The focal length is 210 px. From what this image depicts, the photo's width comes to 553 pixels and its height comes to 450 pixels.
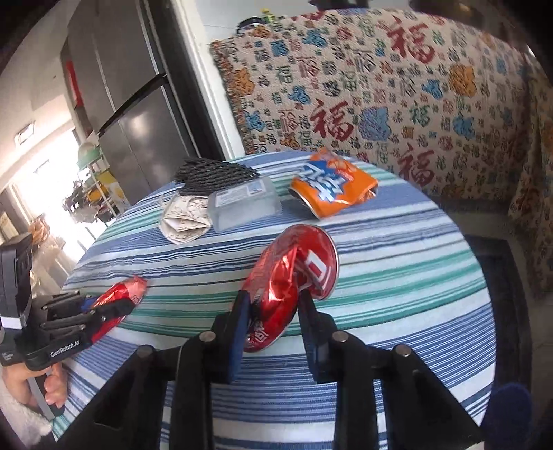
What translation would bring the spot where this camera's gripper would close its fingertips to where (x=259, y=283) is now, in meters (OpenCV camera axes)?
(-0.009, -0.011, -0.010)

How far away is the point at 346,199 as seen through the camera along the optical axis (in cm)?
20.3

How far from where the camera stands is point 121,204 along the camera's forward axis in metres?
1.43

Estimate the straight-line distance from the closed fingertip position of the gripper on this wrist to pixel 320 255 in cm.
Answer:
3.9

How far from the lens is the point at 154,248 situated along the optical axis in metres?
0.28

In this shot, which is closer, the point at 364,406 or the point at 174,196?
the point at 364,406

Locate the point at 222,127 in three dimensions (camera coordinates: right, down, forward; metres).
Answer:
(-0.156, -0.348, 0.586)

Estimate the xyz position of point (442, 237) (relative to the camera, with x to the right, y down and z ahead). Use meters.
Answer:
(0.182, -0.002, 0.174)

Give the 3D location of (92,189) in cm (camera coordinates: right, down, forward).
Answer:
(-164.3, -44.9, 138.3)

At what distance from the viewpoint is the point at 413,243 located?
0.591 ft

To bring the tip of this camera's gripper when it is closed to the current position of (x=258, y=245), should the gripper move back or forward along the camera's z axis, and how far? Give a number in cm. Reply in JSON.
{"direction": "forward", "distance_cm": 10.3}

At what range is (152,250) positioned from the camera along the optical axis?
0.28 metres

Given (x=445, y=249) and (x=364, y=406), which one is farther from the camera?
(x=445, y=249)

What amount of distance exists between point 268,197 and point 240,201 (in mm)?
34

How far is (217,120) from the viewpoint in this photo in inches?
22.37

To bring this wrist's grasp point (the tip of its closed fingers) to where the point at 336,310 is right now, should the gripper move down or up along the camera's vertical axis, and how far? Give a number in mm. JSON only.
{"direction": "down", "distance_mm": 19}

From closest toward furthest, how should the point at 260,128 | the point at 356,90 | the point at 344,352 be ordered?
1. the point at 344,352
2. the point at 356,90
3. the point at 260,128

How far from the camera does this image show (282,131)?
57.8 cm

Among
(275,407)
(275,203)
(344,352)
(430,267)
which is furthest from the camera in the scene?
(275,203)

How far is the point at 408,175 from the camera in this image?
508 millimetres

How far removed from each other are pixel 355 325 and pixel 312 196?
126 mm

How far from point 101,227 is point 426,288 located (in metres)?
2.65

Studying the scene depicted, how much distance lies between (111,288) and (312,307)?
0.683 ft

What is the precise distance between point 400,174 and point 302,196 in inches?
19.06

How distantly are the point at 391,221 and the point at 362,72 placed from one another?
426 millimetres

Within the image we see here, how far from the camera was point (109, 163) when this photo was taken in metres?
1.01

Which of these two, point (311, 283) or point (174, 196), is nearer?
point (311, 283)
